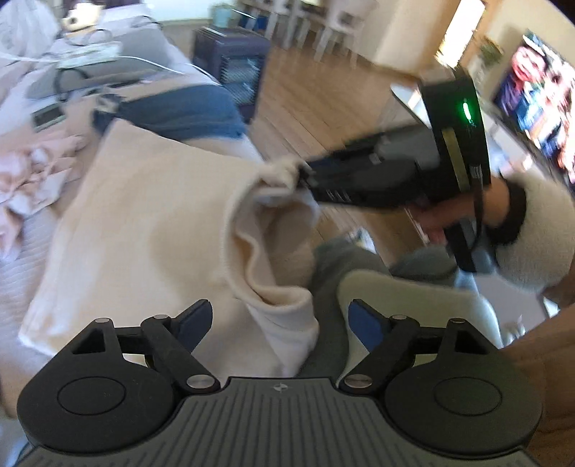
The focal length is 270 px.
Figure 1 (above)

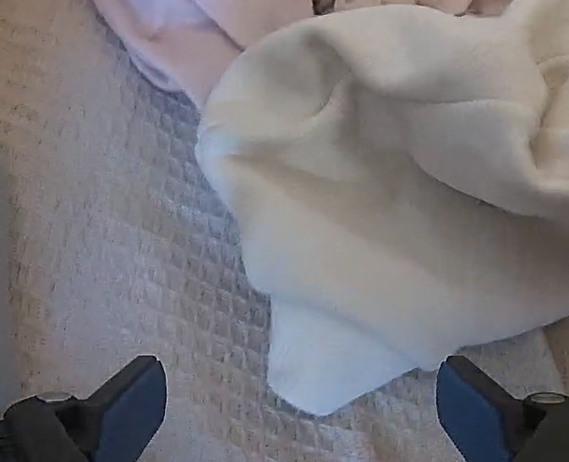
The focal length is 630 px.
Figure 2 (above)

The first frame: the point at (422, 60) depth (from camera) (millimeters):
2662
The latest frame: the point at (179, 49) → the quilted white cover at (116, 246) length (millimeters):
92
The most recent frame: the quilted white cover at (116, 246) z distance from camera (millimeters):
238
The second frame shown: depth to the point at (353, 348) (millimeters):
228
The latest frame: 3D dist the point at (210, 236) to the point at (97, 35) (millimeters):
108
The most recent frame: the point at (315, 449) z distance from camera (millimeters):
223
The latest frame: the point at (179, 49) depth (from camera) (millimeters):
268
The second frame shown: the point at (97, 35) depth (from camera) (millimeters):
271
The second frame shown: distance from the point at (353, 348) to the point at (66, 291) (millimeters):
108
